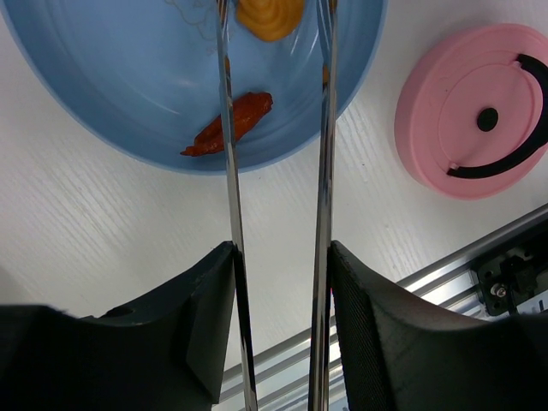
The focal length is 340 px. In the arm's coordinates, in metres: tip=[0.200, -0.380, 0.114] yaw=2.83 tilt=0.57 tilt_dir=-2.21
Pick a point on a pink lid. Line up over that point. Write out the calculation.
Pink lid: pixel (471, 113)
Spot straight below the gripper: (254, 188)
Offset right in the picture ~ 0.153 m
Offset up in the picture ~ 0.050 m
Picture right, in the arm's axes = (cos(yaw), sin(yaw)) = (cos(2.83), sin(2.83)) = (-0.952, 0.307)
Picture up, in the arm's axes = (-sin(yaw), cos(yaw)) = (-0.307, -0.952)
Move = offset right * picture right + offset up * picture up = 0.153 * (-0.952, 0.307) + 0.050 * (-0.307, -0.952) = (-0.161, -0.001) m
Goal = tip + move = (0.200, -0.380) + (-0.161, -0.001) = (0.039, -0.381) m
Length of the move = sqrt((-0.161)**2 + (-0.001)**2) = 0.161 m
Lined up already (within 0.02 m)? 0.161 >= 0.02, so no
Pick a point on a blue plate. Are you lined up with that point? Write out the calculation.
Blue plate: pixel (130, 64)
Spot straight below the gripper: (254, 188)
Offset right in the picture ~ -0.072 m
Offset up in the picture ~ 0.083 m
Picture right, in the arm's axes = (cos(yaw), sin(yaw)) = (cos(2.83), sin(2.83)) = (-0.952, 0.307)
Picture up, in the arm's axes = (-sin(yaw), cos(yaw)) = (-0.307, -0.952)
Move = offset right * picture right + offset up * picture up = -0.072 * (-0.952, 0.307) + 0.083 * (-0.307, -0.952) = (0.043, -0.101) m
Goal = tip + move = (0.200, -0.380) + (0.043, -0.101) = (0.243, -0.481) m
Length of the move = sqrt(0.043**2 + (-0.101)**2) = 0.110 m
Lined up (within 0.02 m)? 0.110 >= 0.02, so no
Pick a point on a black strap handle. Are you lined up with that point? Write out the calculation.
Black strap handle: pixel (532, 64)
Spot straight below the gripper: (254, 188)
Offset right in the picture ~ 0.187 m
Offset up in the picture ~ 0.081 m
Picture right, in the arm's axes = (cos(yaw), sin(yaw)) = (cos(2.83), sin(2.83)) = (-0.952, 0.307)
Picture up, in the arm's axes = (-sin(yaw), cos(yaw)) = (-0.307, -0.952)
Move = offset right * picture right + offset up * picture up = 0.187 * (-0.952, 0.307) + 0.081 * (-0.307, -0.952) = (-0.203, -0.020) m
Goal = tip + move = (0.200, -0.380) + (-0.203, -0.020) = (-0.003, -0.400) m
Length of the move = sqrt((-0.203)**2 + (-0.020)**2) = 0.204 m
Lined up (within 0.02 m)? 0.204 >= 0.02, so no
